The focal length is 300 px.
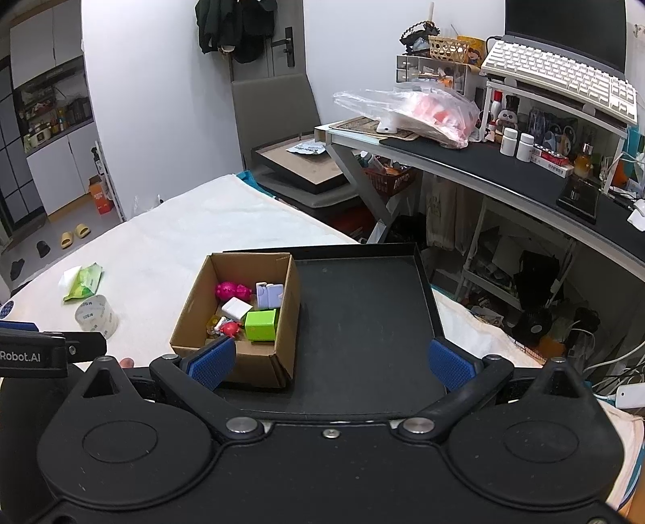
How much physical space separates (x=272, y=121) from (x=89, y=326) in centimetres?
98.6

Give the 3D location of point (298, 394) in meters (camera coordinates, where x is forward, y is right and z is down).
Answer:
(0.401, -0.048, 0.185)

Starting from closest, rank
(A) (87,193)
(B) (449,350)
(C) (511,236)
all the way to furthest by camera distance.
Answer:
1. (B) (449,350)
2. (C) (511,236)
3. (A) (87,193)

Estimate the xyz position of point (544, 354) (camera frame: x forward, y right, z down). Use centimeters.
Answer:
(69.3, 62.7, 26.3)

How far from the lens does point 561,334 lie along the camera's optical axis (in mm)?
640

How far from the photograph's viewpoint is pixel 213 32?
109.2 cm

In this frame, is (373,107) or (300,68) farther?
(300,68)

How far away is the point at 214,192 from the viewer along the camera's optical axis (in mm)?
904

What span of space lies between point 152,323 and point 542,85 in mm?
888

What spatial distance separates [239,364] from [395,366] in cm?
22.8

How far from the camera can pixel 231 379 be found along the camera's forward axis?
1.267 ft

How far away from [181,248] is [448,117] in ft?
2.239

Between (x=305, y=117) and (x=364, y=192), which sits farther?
(x=305, y=117)

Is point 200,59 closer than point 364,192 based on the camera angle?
No

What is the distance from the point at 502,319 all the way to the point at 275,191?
31.75 inches

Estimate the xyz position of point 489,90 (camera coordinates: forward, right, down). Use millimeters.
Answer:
(497, 337, -374)

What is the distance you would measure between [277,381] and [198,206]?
658mm

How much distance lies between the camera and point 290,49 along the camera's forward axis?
3.724 feet

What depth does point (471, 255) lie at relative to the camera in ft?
2.686

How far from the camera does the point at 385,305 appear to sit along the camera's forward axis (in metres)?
0.523

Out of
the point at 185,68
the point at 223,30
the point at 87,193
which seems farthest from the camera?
the point at 87,193

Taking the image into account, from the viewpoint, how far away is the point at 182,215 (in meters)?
0.810

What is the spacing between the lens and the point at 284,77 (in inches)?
42.22
